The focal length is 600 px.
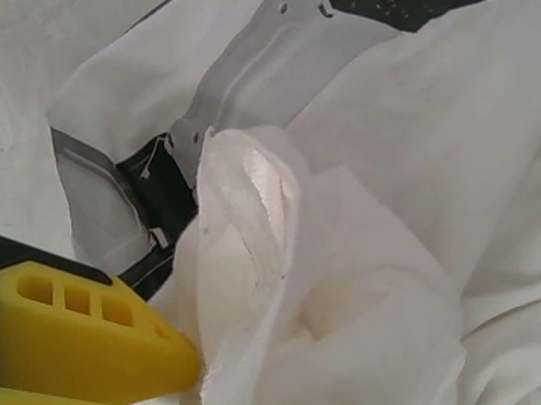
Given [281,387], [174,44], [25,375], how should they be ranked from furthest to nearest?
1. [174,44]
2. [25,375]
3. [281,387]

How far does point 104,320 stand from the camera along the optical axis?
0.522ft

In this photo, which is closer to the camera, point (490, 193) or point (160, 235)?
point (490, 193)

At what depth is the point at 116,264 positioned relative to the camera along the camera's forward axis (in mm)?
255

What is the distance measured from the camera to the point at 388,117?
0.658 feet

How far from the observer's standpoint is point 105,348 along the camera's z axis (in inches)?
6.26

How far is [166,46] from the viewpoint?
0.775 ft

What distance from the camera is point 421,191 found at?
7.31 inches

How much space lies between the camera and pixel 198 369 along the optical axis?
173 mm

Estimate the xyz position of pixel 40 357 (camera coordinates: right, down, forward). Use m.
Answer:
(-0.061, 0.041, 0.155)

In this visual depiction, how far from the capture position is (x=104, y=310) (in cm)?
16.8

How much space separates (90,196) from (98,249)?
2.4 cm

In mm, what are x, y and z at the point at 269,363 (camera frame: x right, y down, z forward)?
(0, 25, 91)

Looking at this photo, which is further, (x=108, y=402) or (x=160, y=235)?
(x=160, y=235)

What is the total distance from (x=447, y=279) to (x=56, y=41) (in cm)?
31.1

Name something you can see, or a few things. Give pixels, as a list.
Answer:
- shirt (275, 304)

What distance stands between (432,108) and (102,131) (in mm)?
129
